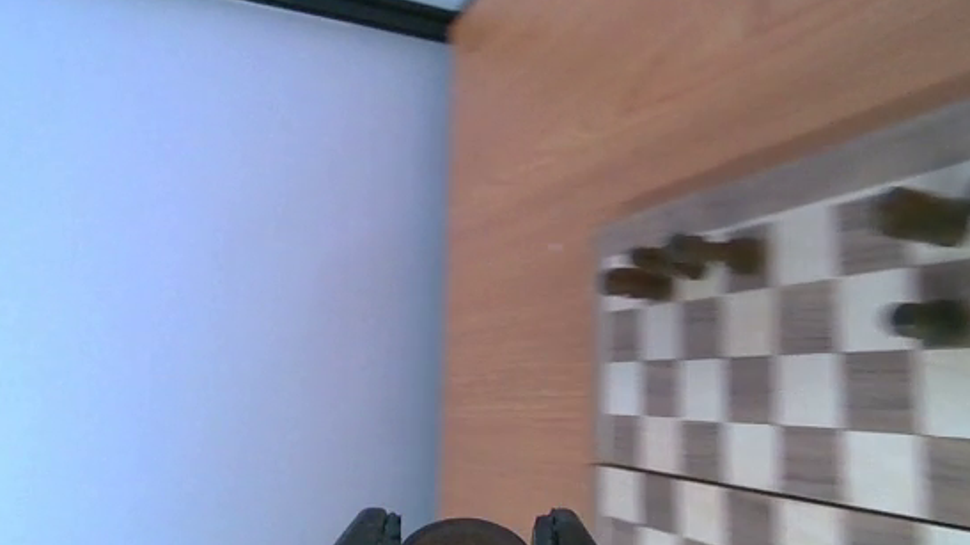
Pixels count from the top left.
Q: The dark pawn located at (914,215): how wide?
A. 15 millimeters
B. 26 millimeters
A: A
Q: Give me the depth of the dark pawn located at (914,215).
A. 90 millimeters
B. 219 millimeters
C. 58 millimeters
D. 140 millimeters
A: B
